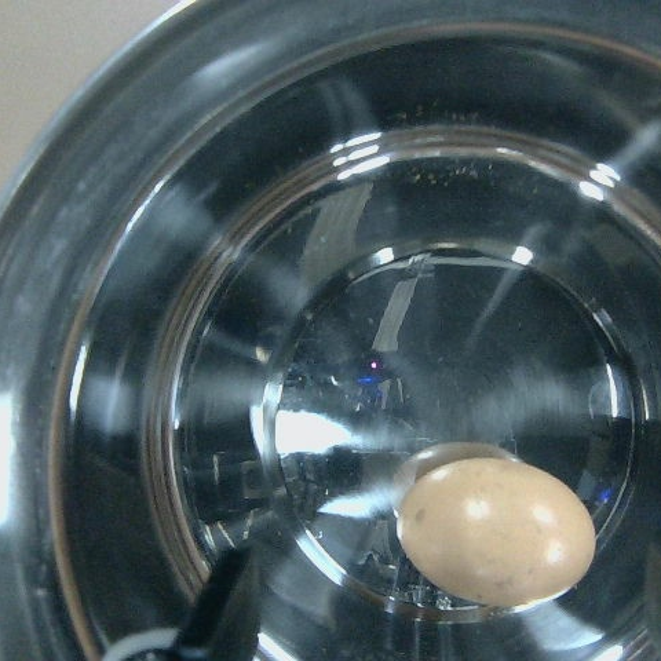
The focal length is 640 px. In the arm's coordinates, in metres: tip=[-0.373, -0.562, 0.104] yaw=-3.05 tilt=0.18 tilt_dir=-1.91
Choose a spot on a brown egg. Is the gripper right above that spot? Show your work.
Brown egg: pixel (496, 530)
Spot straight below the gripper: (432, 532)
Error right in the picture ≈ 0.018 m
Error up in the picture ≈ 0.001 m
Picture right, in the arm's axes = (cos(yaw), sin(yaw)) = (cos(-3.05), sin(-3.05)) = (-0.996, -0.091)
Picture up, in the arm's axes = (-sin(yaw), cos(yaw)) = (0.091, -0.996)
Move = error right · picture right + error up · picture up = 0.018 · (-0.996, -0.091) + 0.001 · (0.091, -0.996) = (-0.018, -0.003) m
New position = tip + move = (-0.373, -0.562) + (-0.018, -0.003) = (-0.391, -0.565) m
Distance to move = √((-0.018)² + (-0.003)²) = 0.018 m
Lined up (within 0.02 m)? 0.018 < 0.02, so yes
